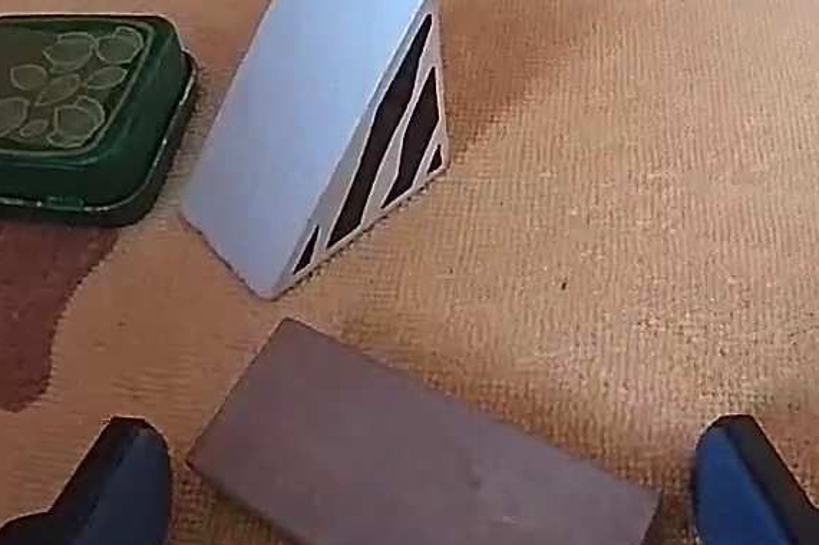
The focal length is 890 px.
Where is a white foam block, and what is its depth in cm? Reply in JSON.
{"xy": [332, 121], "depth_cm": 13.6}
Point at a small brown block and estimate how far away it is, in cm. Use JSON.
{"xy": [507, 541], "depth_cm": 10.3}
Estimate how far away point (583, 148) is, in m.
0.159
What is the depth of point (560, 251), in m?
0.145
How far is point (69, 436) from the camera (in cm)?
13.0
